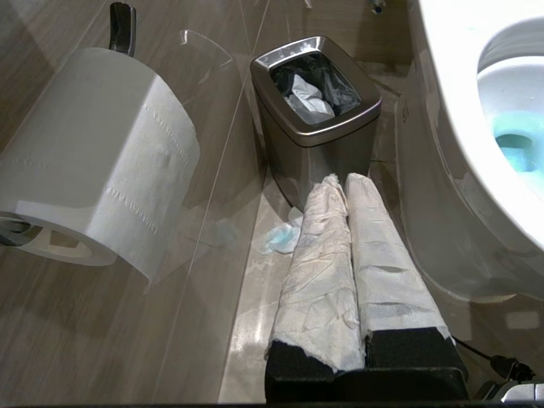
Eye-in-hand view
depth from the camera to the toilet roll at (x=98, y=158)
That's 20 centimetres.
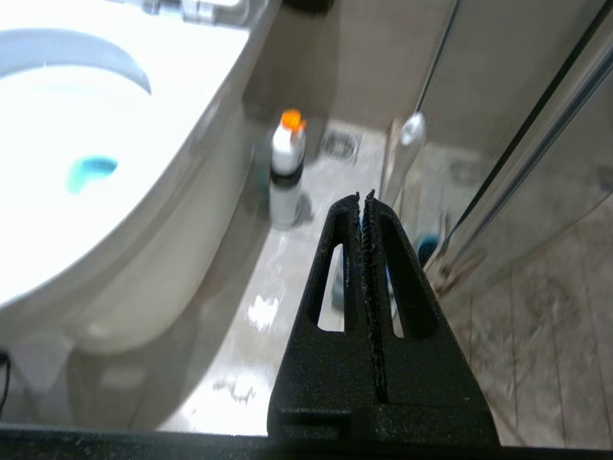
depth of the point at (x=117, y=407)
That's 67 centimetres.
